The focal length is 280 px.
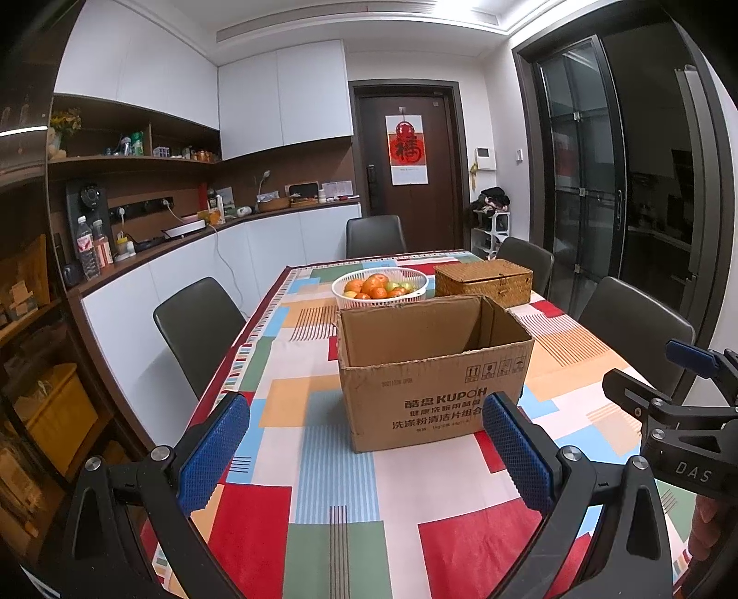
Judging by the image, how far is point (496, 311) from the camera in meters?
0.388

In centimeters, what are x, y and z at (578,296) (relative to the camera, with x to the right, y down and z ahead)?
(142.4, -11.1, 150.6)

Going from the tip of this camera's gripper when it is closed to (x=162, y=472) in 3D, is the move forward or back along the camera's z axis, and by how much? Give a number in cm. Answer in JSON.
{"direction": "back", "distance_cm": 7.4}

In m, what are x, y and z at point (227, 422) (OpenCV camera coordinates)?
(-0.052, 0.041, 0.093)

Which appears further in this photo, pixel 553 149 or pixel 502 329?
pixel 553 149

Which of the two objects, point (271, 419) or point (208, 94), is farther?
point (208, 94)

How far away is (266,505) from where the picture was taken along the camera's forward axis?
0.908 ft

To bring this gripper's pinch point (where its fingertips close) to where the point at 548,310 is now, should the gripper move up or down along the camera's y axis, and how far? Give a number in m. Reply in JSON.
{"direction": "up", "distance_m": 0.043}

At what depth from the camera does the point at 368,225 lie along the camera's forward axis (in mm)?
1825

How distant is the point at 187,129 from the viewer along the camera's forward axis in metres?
1.315

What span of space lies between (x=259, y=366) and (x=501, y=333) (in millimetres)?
465

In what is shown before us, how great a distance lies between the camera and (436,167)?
2.289 m

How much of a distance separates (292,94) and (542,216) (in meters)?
2.036

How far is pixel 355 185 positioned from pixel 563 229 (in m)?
1.629

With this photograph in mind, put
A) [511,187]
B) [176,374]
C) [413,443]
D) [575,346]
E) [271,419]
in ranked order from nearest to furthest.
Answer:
[413,443], [271,419], [575,346], [176,374], [511,187]

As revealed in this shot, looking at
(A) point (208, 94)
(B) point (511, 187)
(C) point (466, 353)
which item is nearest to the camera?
(C) point (466, 353)

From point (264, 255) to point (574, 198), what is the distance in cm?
225.8

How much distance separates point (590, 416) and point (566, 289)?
1722 millimetres

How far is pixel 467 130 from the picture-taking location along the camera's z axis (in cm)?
198.8

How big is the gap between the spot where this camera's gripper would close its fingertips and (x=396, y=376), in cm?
16.6

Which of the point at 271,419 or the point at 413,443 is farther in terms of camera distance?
the point at 271,419

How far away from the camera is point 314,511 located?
0.272m

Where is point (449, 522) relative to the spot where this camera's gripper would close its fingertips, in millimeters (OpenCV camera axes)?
(93, 197, 110)

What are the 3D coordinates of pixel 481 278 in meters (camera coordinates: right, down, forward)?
(0.286, -0.087, 0.655)

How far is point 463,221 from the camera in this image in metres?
2.363

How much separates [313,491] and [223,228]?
1703 mm

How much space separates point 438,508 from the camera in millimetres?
260
